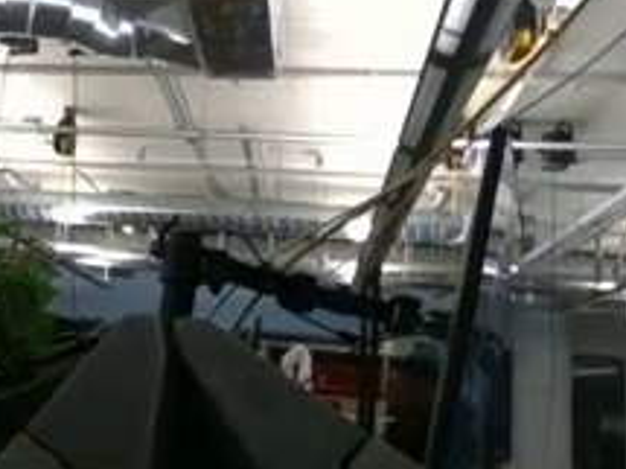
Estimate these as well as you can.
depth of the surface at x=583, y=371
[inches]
approx. 215.6 inches
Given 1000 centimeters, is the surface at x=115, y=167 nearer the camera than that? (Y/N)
Y
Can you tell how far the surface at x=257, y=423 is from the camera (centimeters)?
approx. 7.9 centimeters
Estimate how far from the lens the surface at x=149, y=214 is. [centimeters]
approx. 542.5 centimeters
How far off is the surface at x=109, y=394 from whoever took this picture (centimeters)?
approx. 8.2 centimeters
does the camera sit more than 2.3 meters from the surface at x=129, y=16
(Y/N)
Y
